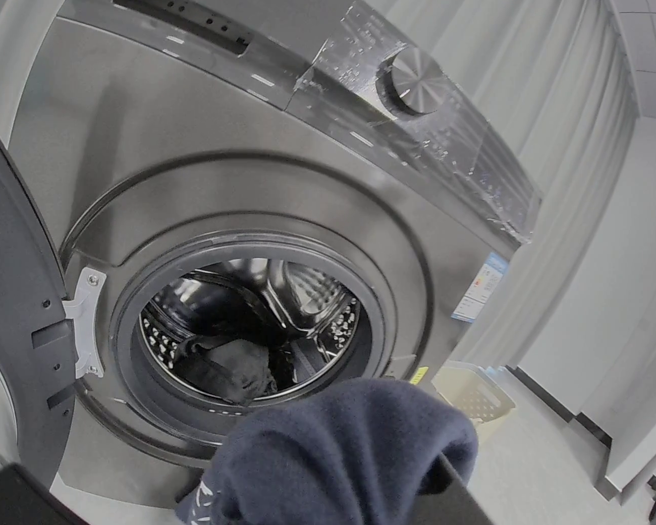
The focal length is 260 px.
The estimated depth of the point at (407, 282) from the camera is 0.297 metres.
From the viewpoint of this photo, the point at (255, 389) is 0.371 metres away.
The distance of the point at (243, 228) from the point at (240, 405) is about 0.308 metres.
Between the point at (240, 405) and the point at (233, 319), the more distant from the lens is the point at (233, 319).
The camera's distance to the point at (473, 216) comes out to 0.274 metres.
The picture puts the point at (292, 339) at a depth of 0.622 metres.
